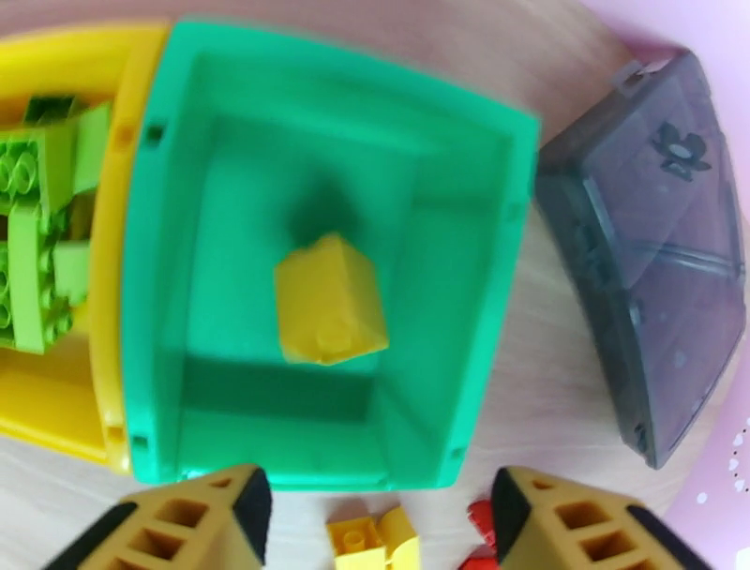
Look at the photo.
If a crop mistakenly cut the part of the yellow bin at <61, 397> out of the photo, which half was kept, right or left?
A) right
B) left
A
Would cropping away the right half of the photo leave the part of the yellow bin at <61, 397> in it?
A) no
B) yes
B
